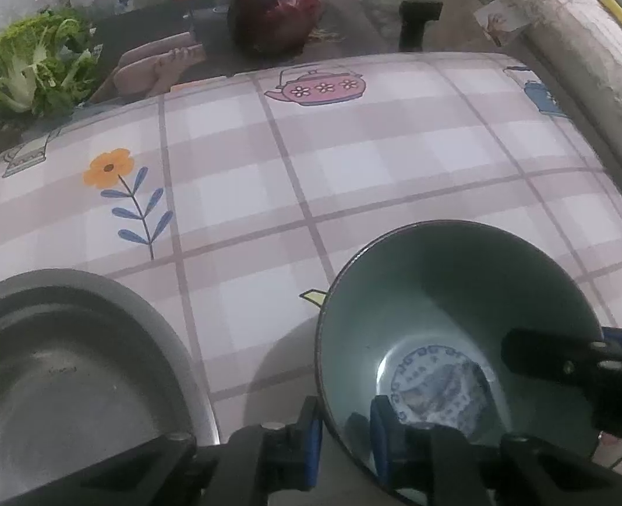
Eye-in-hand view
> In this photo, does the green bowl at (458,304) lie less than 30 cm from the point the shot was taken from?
yes
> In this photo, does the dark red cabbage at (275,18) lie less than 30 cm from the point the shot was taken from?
no
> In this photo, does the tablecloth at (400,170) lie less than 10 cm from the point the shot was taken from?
no
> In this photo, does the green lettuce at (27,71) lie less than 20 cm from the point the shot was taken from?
no
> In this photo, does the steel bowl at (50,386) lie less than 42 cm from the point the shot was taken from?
yes
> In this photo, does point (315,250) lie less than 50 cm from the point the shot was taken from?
yes
